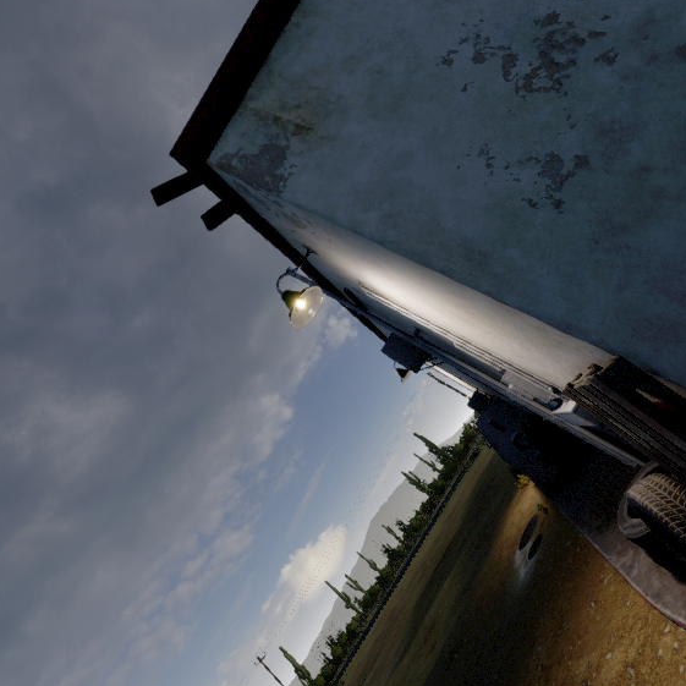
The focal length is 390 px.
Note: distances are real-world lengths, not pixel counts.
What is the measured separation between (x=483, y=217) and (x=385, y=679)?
16500 mm

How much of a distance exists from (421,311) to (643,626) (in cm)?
273

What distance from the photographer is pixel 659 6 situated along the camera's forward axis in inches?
80.6

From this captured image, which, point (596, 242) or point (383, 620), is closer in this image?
point (596, 242)

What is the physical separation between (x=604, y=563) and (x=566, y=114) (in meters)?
3.93

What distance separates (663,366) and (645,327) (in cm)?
18

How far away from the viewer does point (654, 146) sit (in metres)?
1.94

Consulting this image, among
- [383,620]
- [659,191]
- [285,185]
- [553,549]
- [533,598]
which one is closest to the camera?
[659,191]

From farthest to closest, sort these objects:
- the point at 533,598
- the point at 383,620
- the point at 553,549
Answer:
the point at 383,620, the point at 553,549, the point at 533,598

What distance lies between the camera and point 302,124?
2613mm

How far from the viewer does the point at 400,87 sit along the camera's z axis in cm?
243

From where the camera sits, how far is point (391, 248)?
2.25 meters

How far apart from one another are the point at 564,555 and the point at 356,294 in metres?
4.02

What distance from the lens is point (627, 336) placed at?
182 centimetres

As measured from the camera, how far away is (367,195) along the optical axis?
2.37m

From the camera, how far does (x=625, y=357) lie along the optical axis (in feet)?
5.94

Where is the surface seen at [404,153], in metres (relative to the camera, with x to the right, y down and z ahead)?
(0.36, -1.12, 2.34)

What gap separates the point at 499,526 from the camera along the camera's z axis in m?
9.81

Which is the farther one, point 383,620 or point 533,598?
point 383,620

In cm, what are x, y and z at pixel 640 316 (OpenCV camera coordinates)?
(134, -12, 182)

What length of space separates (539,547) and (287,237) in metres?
5.64

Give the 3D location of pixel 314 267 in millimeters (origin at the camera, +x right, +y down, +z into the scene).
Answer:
(-349, -930, 4778)

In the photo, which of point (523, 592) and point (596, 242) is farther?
point (523, 592)
